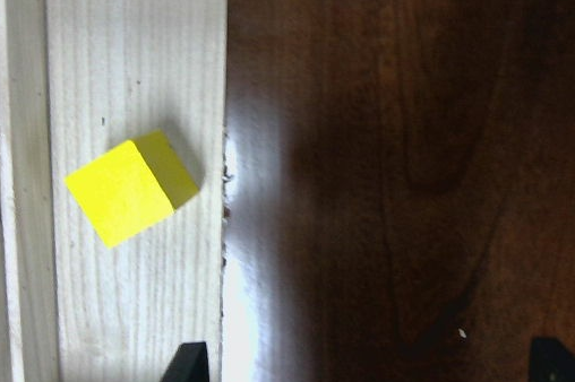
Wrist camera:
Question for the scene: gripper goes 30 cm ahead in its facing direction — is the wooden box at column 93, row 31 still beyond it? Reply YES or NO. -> NO.
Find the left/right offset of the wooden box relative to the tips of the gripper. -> Left: 16.3 cm.
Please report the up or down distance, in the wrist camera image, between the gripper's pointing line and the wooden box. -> Up: 12.2 cm.
